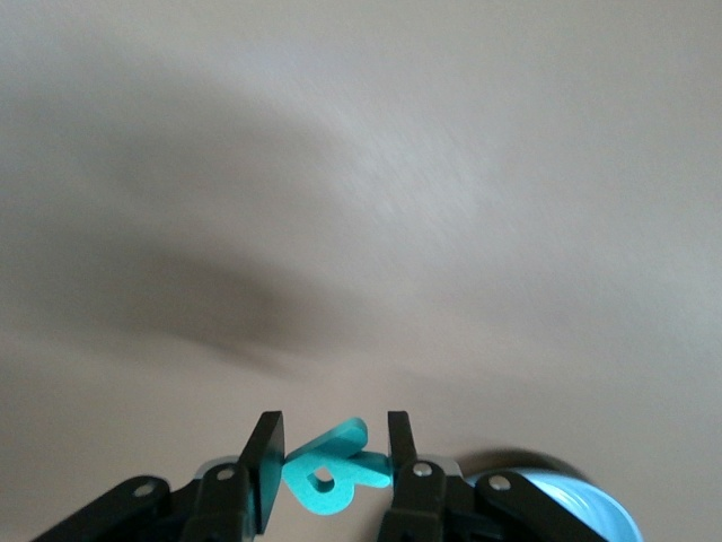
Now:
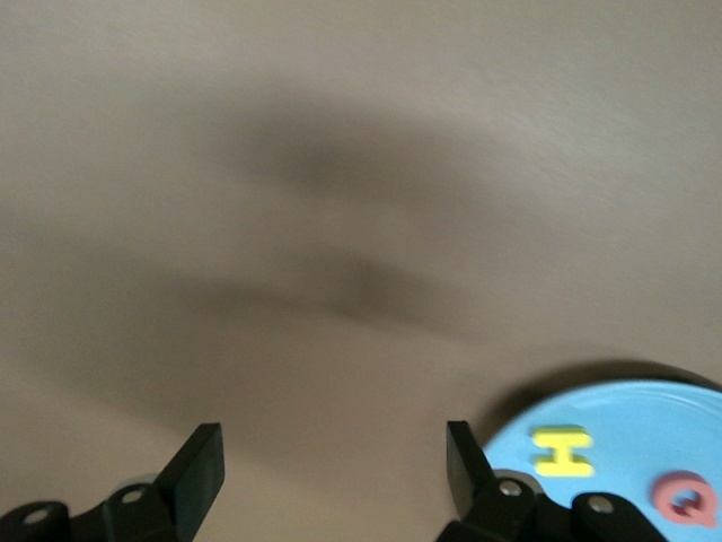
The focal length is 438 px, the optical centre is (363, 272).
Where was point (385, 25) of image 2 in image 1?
[307, 153]
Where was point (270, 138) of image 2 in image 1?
[172, 250]
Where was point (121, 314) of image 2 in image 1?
out of view
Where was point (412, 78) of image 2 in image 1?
[332, 206]
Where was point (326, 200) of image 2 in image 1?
[234, 317]
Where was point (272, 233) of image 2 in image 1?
[169, 349]
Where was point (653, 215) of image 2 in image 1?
[529, 336]
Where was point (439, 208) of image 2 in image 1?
[351, 327]
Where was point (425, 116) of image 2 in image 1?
[343, 243]
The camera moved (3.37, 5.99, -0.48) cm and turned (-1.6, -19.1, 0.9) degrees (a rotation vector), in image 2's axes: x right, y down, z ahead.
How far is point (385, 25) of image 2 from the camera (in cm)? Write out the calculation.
Same point in image 1: (307, 153)
Lens distortion: small
Without the rotation = (307, 153) rotated by (1.6, 19.1, -0.9) degrees = (453, 138)
Shift in y = 138 - 25 = 113 px
Pixels from centre = 138 - 272 = -134 px
Depth = (focal length * move down - pixels from centre * move ahead) / shift = (438 * 5.99 - (-134) * (-0.48)) / 113 = (2623.62 - 64.32) / 113 = 2559.3 / 113 = 22.6 cm
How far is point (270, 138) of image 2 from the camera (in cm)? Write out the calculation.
Same point in image 1: (172, 250)
Lens distortion: small
Without the rotation = (172, 250) rotated by (1.6, 19.1, -0.9) degrees = (328, 242)
Shift in y = 242 - 138 = 104 px
Pixels from centre = 242 - 272 = -30 px
Depth = (focal length * move down - pixels from centre * move ahead) / shift = (438 * 5.99 - (-30) * (-0.48)) / 104 = (2623.62 - 14.4) / 104 = 2609.22 / 104 = 25.1 cm
